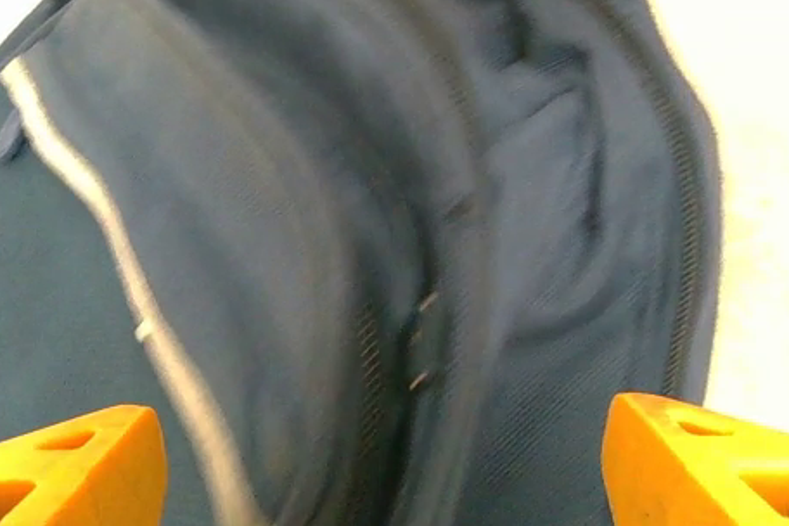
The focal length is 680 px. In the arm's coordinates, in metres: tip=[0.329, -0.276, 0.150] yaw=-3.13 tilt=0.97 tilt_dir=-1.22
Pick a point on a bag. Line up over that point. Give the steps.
Bag: pixel (372, 395)
Spot straight below the gripper: (514, 460)
Offset right in the picture ≈ -0.020 m
Offset up in the picture ≈ 0.011 m
Picture right, in the arm's axes = (cos(yaw), sin(yaw)) = (cos(-3.13), sin(-3.13)) = (-1.000, -0.012)
Picture up, in the arm's axes = (-sin(yaw), cos(yaw)) = (0.012, -1.000)
Move = offset right × picture right + offset up × picture up = -0.020 × (-1.000, -0.012) + 0.011 × (0.012, -1.000) = (0.020, -0.011) m
New position = tip + move = (0.329, -0.276) + (0.020, -0.011) = (0.349, -0.287) m
Length of the move = √(0.020² + (-0.011)²) = 0.023 m
Already lined up (within 0.02 m)? 0.023 ≥ 0.02, so no
